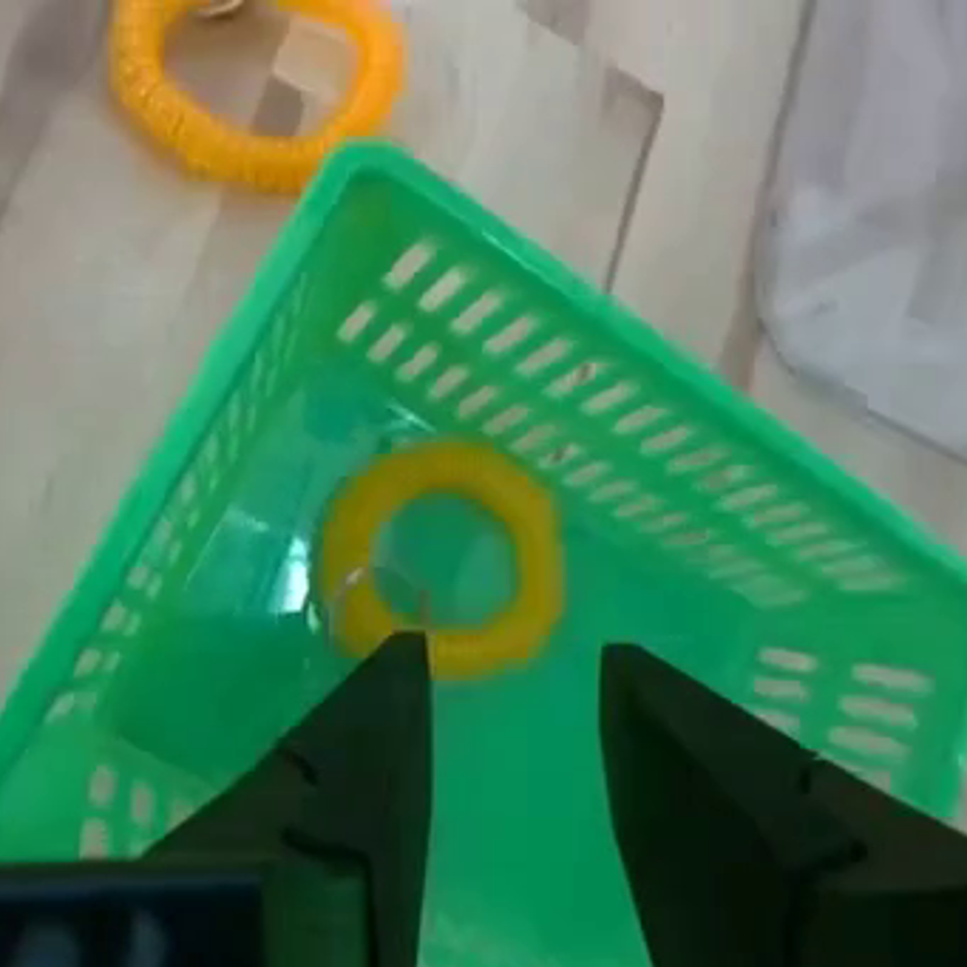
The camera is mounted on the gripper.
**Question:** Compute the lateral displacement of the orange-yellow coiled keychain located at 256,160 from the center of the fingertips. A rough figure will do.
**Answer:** Taken left-right from the claw, the orange-yellow coiled keychain located at 256,160 is located 5cm to the left.

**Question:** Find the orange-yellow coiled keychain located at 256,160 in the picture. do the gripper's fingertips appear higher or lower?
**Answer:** The gripper's fingertips are lower in the picture.

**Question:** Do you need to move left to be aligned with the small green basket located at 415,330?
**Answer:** yes

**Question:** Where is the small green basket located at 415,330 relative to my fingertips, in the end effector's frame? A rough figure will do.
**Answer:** The hand-frame displacement from the fingertips to the small green basket located at 415,330 is 2cm to the left, 3cm up and 7cm forward.

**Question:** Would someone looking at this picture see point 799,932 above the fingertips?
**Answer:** No.

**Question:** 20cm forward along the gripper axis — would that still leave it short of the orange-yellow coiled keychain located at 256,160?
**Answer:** no

